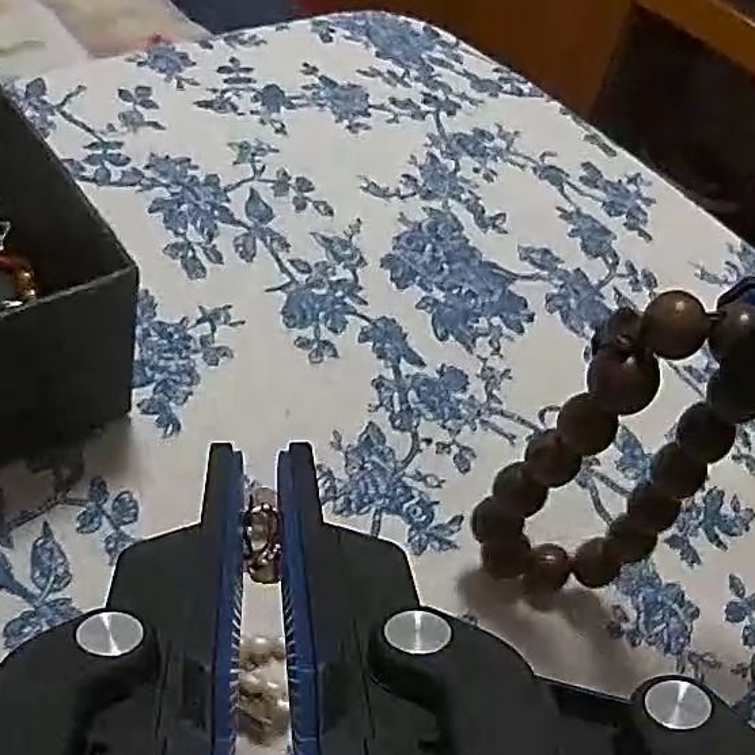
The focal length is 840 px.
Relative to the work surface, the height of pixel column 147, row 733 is 111 millimetres.
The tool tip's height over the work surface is 80 millimetres.
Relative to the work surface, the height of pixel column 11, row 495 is 0 millimetres.
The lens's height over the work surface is 192 millimetres.
